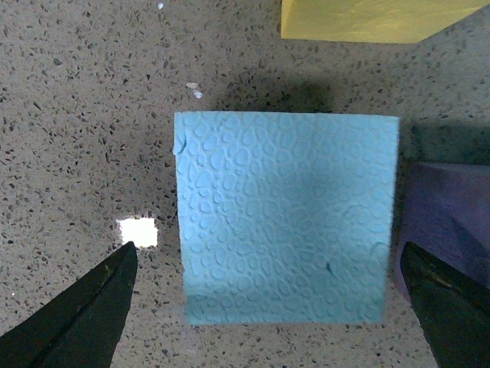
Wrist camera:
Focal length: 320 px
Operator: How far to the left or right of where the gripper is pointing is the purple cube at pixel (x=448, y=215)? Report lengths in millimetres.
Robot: right: 61 mm
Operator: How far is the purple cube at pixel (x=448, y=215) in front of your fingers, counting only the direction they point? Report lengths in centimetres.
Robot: 0.8 cm
